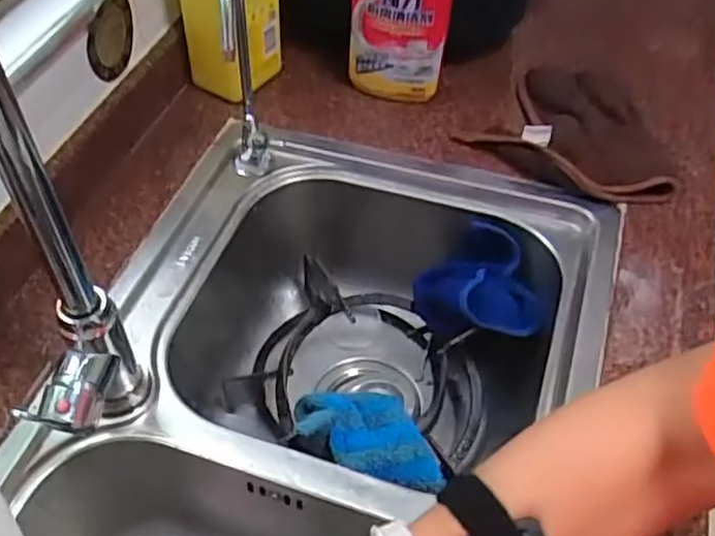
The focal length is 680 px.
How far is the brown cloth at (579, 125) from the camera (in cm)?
66.3
